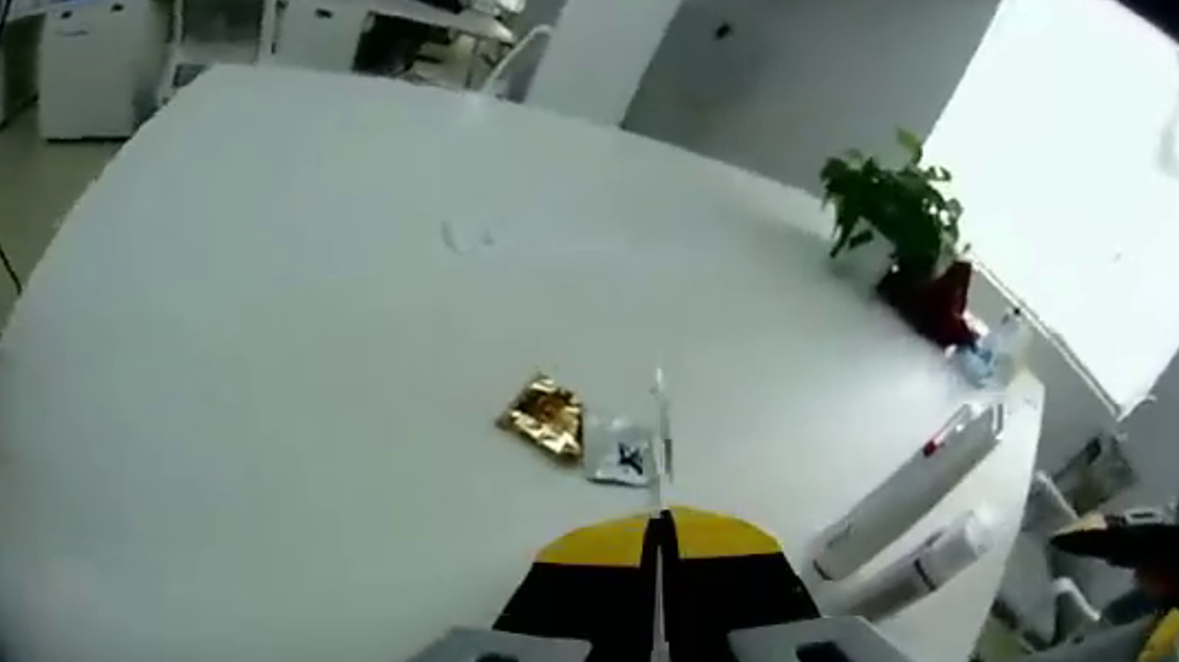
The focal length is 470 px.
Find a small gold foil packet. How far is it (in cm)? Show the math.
Pixel: (544, 413)
Opposite edges: (515, 397), (581, 433)
Size in pixels = √((581 - 515)² + (433 - 397)²) = 75 px
Actual size ≈ 5.3 cm
Distance = focal length × actual size / size in pixels = 470 × 5.3 / 75 = 33.2 cm
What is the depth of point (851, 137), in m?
2.385
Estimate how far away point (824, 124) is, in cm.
250.6
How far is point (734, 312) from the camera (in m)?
0.586
